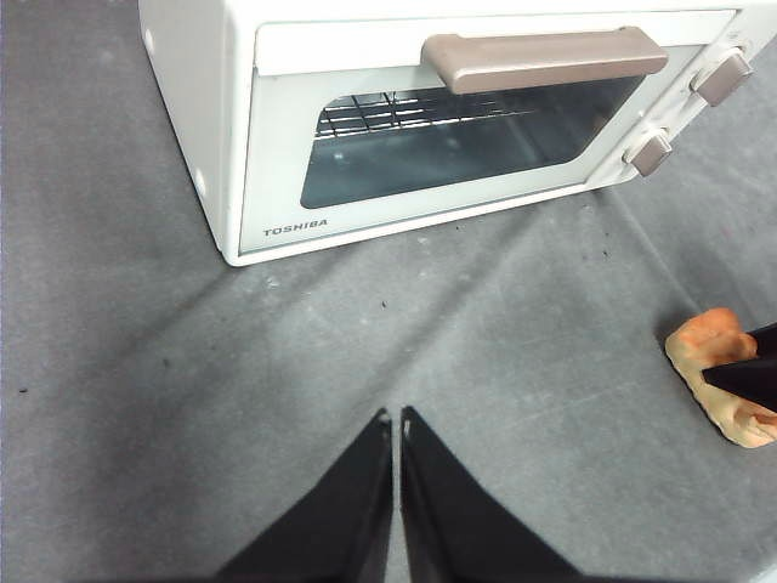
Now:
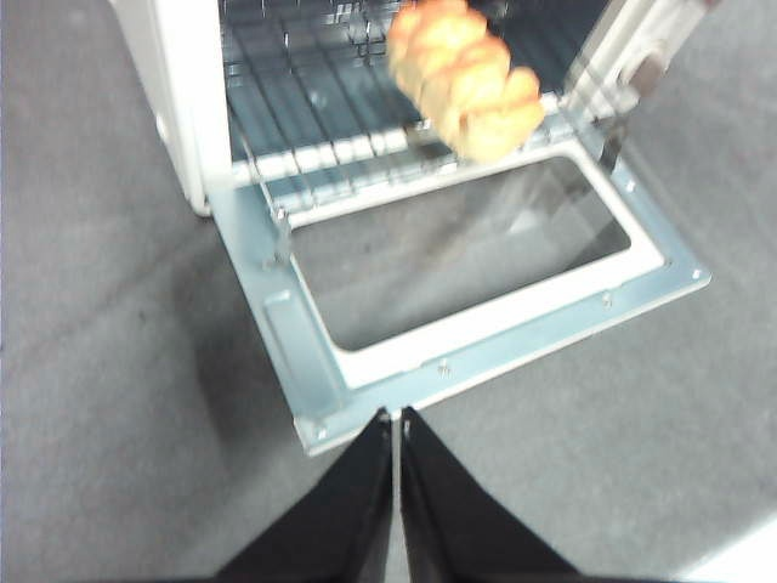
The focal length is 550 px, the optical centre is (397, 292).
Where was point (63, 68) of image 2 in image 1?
[93, 107]
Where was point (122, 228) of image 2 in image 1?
[148, 273]
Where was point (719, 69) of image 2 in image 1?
[707, 145]
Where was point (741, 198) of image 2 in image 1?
[726, 270]
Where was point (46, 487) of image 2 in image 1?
[67, 536]
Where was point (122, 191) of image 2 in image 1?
[148, 234]
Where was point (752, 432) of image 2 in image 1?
[737, 498]
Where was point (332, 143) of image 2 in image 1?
[361, 204]
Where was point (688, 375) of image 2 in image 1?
[680, 441]
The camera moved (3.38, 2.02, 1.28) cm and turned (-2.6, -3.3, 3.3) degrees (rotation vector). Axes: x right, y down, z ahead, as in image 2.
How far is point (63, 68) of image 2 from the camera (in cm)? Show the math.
Same point in image 1: (93, 107)
Lens distortion: small
Without the rotation = (93, 107) rotated by (2.6, 3.3, -3.3) degrees = (118, 102)
Disparity in x = 118 - 63 = 55 px
Pixels from centre = 118 - 397 = -279 px
Depth = (focal length · move right - pixels from centre · move ahead) / disparity = (550 · 3.38 - (-279) · 1.28) / 55 = (1859 - (-357.12)) / 55 = 2216.12 / 55 = 40.3 cm
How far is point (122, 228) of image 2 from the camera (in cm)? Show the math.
Same point in image 1: (148, 273)
Lens distortion: small
Without the rotation = (148, 273) rotated by (2.6, 3.3, -3.3) degrees = (183, 262)
Disparity in x = 183 - 122 = 61 px
Pixels from centre = 183 - 397 = -214 px
Depth = (focal length · move right - pixels from centre · move ahead) / disparity = (550 · 3.38 - (-214) · 1.28) / 61 = (1859 - (-273.92)) / 61 = 2132.92 / 61 = 35.0 cm
